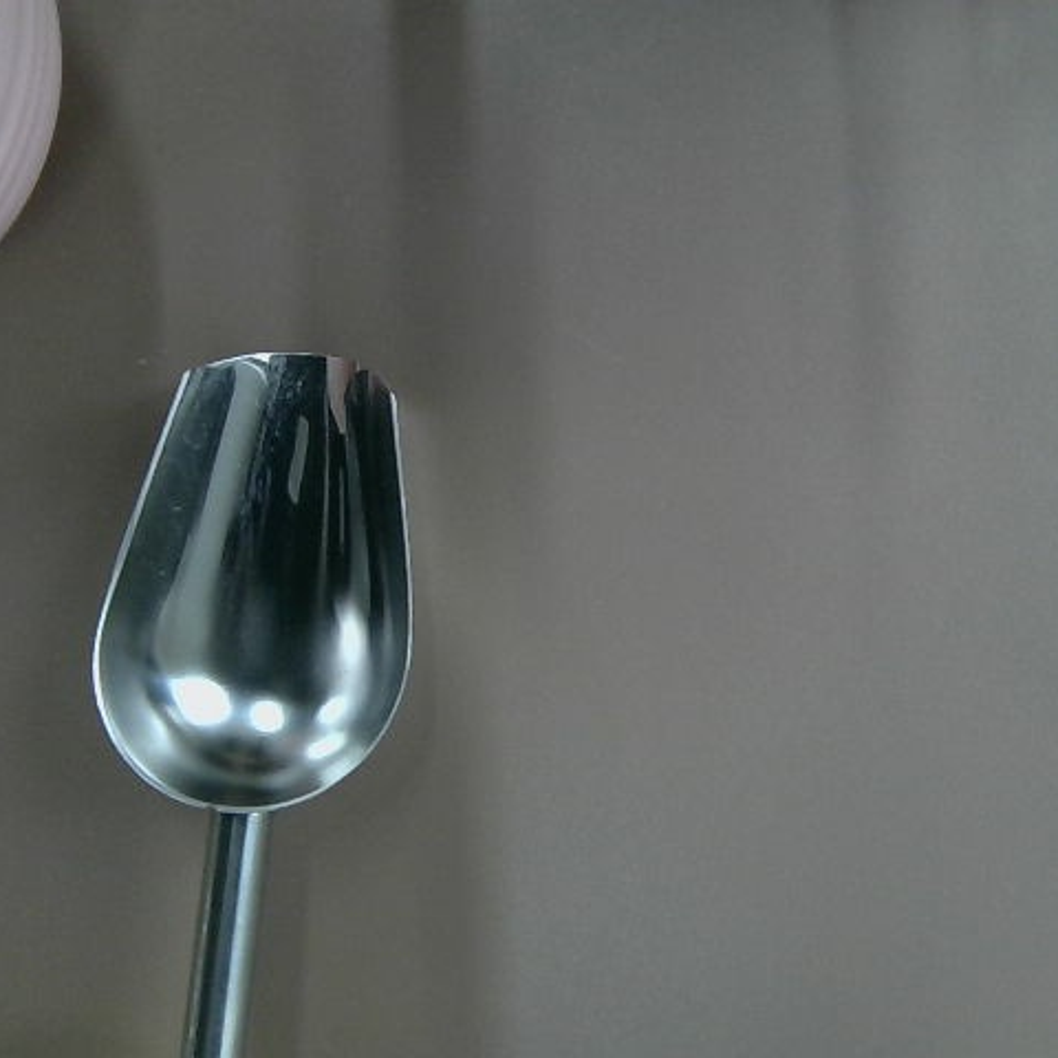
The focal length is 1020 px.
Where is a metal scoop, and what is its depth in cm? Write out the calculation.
Position in the image: (261, 585)
Endpoints: (252, 355), (252, 946)
Size in the image = 946 - 355 = 591 px
Actual size ≈ 19.0 cm
Depth = focal length × actual size / size in the image = 1020 × 19.0 / 591 = 32.8 cm
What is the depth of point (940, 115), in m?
0.346
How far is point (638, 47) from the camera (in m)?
0.347
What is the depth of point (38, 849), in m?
0.363
